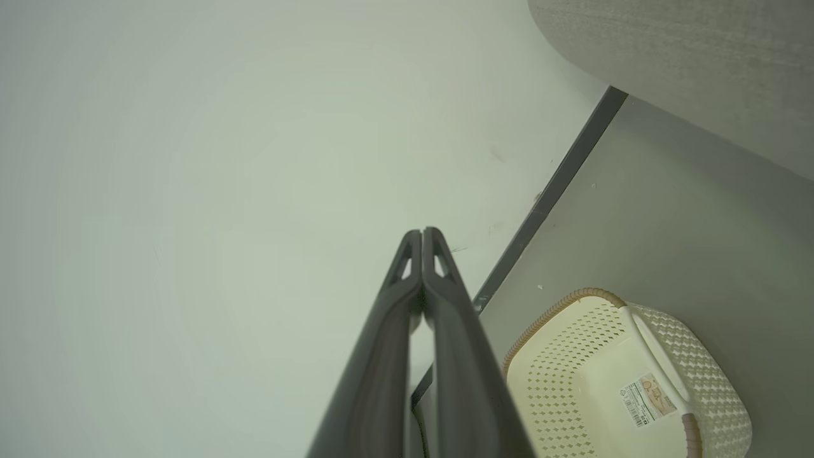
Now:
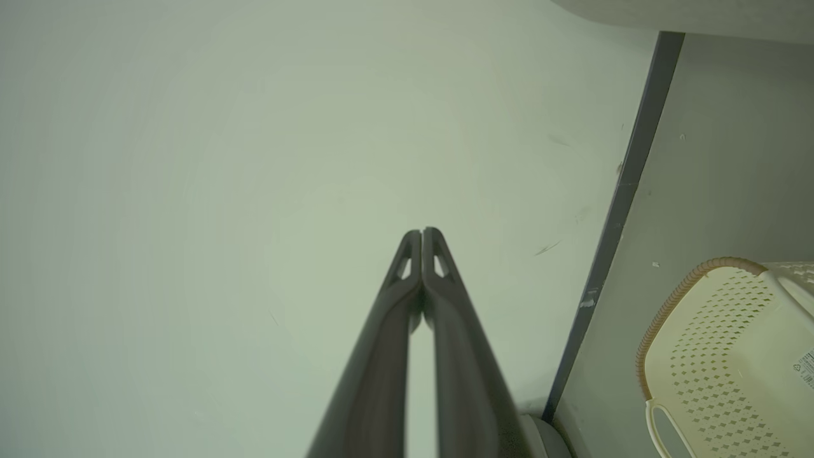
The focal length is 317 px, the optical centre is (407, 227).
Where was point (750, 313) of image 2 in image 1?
[601, 342]
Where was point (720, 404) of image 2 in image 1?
[558, 412]
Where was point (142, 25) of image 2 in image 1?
out of view
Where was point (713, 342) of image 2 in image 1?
[567, 359]
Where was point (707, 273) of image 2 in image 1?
[580, 299]
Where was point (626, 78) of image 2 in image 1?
[568, 119]
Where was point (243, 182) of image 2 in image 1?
[162, 78]
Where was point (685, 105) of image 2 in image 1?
[604, 159]
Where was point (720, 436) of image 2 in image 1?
[552, 438]
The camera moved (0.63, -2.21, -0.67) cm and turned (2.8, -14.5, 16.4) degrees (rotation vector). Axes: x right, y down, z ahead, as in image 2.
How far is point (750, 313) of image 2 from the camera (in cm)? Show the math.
Match in image 1: (601, 342)
Lens distortion: too large to triangulate
Estimated depth ~ 40.3 cm
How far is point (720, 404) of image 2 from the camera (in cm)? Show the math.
Match in image 1: (558, 412)
Lens distortion: too large to triangulate
Estimated depth ~ 44.0 cm
